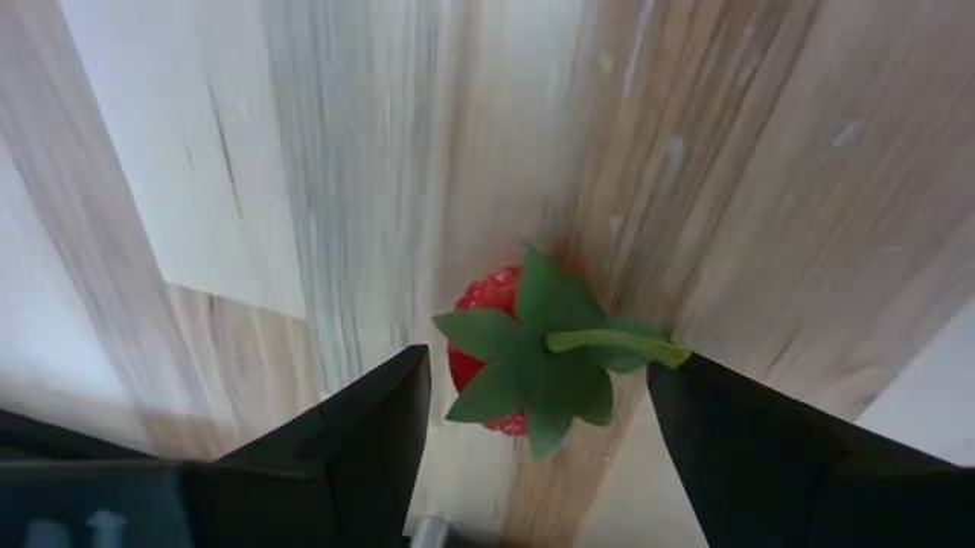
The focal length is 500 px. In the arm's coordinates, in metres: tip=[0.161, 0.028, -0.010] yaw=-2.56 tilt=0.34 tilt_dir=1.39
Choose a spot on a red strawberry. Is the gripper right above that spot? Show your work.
Red strawberry: pixel (492, 291)
Where the gripper would land: (538, 365)
Offset right in the picture ~ -0.009 m
Offset up in the picture ~ 0.023 m
Picture right, in the arm's axes = (cos(yaw), sin(yaw)) = (cos(-2.56), sin(-2.56)) = (-0.836, -0.549)
Picture up, in the arm's axes = (-sin(yaw), cos(yaw)) = (0.549, -0.836)
Move = offset right * picture right + offset up * picture up = -0.009 * (-0.836, -0.549) + 0.023 * (0.549, -0.836) = (0.020, -0.014) m
Goal = tip + move = (0.161, 0.028) + (0.020, -0.014) = (0.181, 0.014) m
Length of the move = sqrt(0.020**2 + (-0.014)**2) = 0.024 m
Lined up (within 0.02 m)? 0.024 >= 0.02, so no
